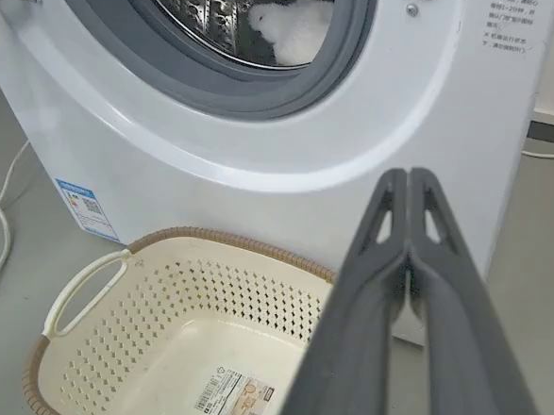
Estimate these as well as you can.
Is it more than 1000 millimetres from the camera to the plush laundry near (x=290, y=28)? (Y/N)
N
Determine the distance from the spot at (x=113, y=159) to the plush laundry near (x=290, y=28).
It's about 269 millimetres.
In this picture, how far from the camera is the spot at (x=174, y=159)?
About 570 millimetres from the camera.
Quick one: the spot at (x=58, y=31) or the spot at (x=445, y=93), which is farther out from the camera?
The spot at (x=58, y=31) sits farther back.
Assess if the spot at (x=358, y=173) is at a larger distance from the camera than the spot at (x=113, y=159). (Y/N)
N
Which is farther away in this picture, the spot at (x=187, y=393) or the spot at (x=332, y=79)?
The spot at (x=187, y=393), by depth.
